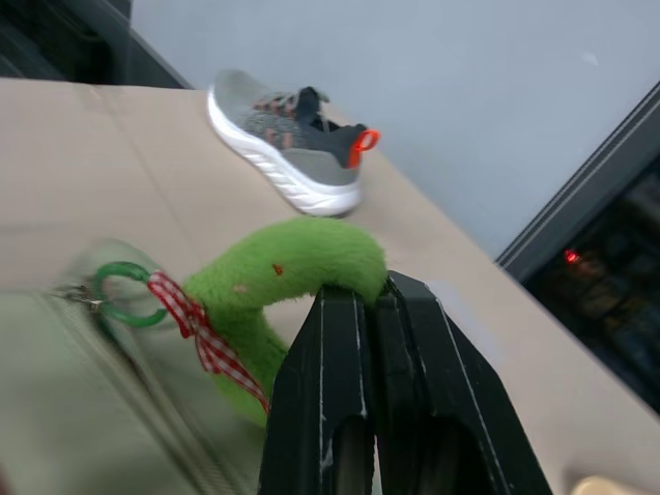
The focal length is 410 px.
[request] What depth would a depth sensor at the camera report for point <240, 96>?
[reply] 550 mm
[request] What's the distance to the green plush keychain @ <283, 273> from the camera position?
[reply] 91 mm
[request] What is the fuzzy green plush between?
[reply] The black gripper's jaws
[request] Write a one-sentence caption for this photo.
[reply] A black gripper holds a green plush keychain with a checked ribbon, with a grey sneaker in the background.
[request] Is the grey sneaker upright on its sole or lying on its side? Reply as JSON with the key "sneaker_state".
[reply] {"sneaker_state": "upright"}
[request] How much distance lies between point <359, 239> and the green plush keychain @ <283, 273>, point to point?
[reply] 19 mm
